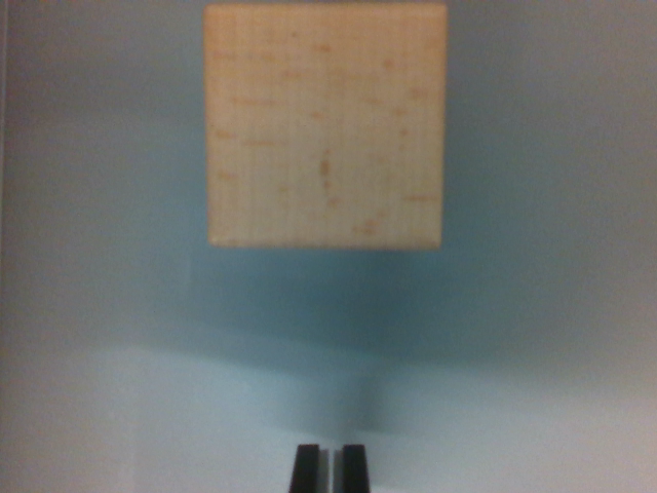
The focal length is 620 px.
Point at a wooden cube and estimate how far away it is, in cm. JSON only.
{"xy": [326, 125], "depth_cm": 11.3}
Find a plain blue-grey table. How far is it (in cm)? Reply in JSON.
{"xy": [92, 307], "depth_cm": 16.0}
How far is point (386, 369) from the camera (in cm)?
15.9
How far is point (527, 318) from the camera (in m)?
0.16
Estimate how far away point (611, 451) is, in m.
0.16
